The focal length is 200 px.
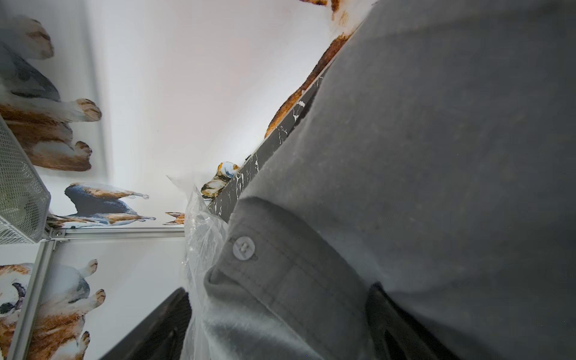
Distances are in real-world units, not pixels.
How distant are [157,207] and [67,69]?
48.1 centimetres

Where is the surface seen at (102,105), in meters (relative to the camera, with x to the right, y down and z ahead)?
(-0.261, -0.107, 0.296)

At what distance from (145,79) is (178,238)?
75.1 centimetres

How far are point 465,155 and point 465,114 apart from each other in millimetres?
14

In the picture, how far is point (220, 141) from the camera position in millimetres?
413

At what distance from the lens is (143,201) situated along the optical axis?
0.599 metres

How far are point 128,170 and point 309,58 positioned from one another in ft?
1.430

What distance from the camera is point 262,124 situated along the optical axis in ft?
1.261

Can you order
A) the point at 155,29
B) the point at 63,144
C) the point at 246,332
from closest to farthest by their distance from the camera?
1. the point at 246,332
2. the point at 155,29
3. the point at 63,144

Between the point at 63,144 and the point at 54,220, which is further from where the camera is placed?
the point at 54,220

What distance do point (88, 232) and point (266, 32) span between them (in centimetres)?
86.8

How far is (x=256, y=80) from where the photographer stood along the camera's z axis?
0.301 meters

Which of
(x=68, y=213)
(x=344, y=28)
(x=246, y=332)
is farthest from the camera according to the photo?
(x=68, y=213)

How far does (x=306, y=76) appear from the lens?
305 millimetres

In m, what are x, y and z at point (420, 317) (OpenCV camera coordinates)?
(0.050, 0.044, 0.071)

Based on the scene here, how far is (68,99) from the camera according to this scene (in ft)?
0.914

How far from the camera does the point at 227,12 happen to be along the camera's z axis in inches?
8.65

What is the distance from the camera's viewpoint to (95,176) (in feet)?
1.468

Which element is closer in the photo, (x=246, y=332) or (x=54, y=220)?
(x=246, y=332)

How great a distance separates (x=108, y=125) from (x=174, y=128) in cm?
9.8

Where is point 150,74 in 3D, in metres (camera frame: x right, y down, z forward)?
(-0.172, -0.134, 0.267)

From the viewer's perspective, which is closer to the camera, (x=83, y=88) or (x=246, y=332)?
(x=246, y=332)

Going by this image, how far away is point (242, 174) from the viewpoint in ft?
1.441
